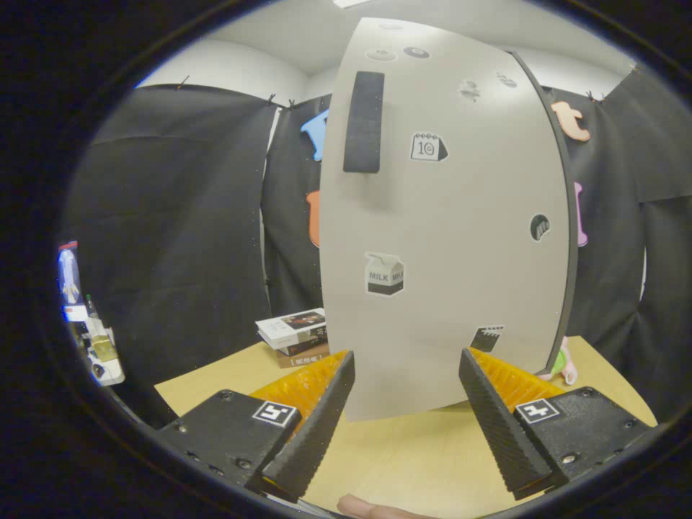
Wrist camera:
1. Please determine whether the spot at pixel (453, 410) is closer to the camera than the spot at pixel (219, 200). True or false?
True.
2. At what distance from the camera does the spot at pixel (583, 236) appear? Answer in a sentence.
The scene depth at the spot at pixel (583, 236) is 541 mm.
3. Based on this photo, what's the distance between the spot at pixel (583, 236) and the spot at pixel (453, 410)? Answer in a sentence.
The spot at pixel (453, 410) lies at a distance from the spot at pixel (583, 236) of about 885 mm.
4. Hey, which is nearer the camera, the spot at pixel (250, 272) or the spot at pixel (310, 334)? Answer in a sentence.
Of the spot at pixel (250, 272) and the spot at pixel (310, 334), the one in front from the camera's view is the spot at pixel (310, 334).
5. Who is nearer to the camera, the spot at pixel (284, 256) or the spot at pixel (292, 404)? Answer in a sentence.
For the spot at pixel (284, 256) versus the spot at pixel (292, 404), closer to the camera is the spot at pixel (292, 404).
